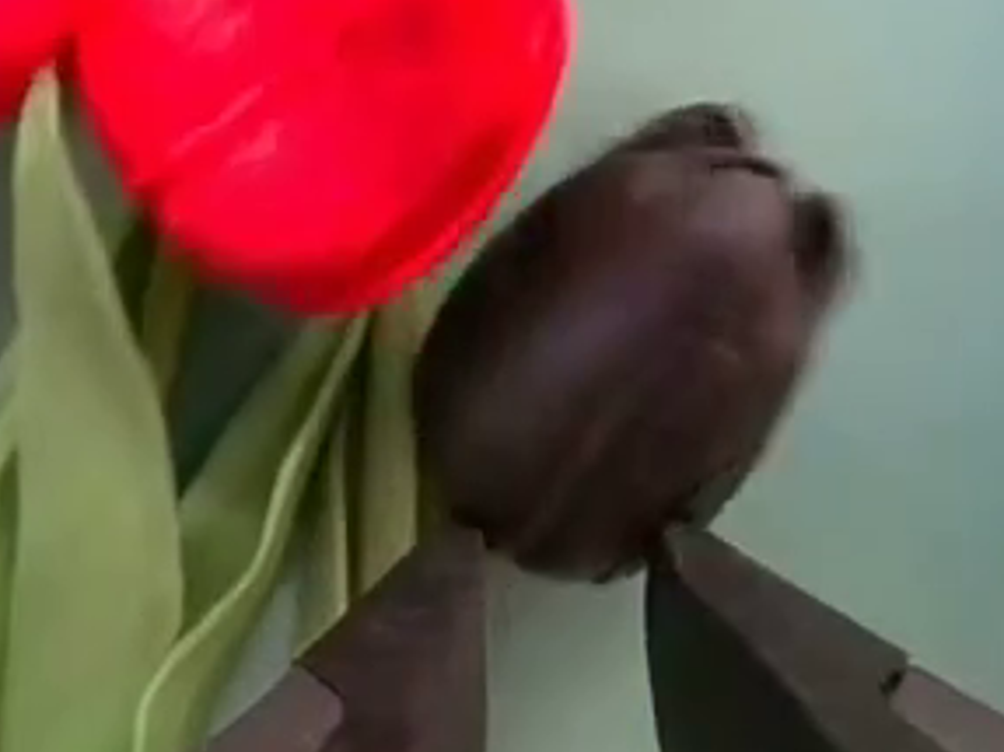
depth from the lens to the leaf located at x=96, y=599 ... 0.106m
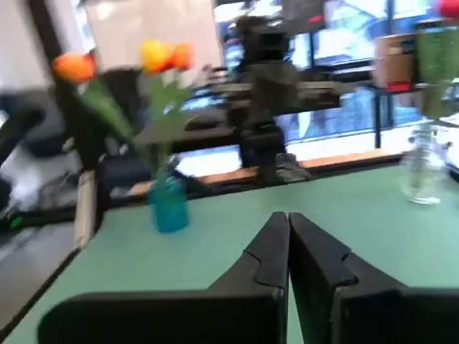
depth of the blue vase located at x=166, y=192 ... 0.550m
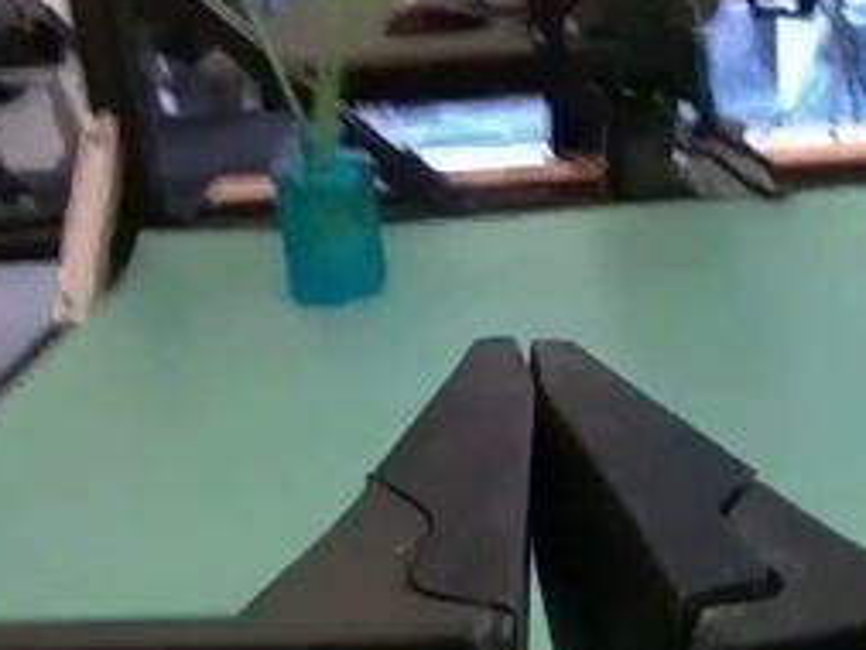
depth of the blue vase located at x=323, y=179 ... 0.661m
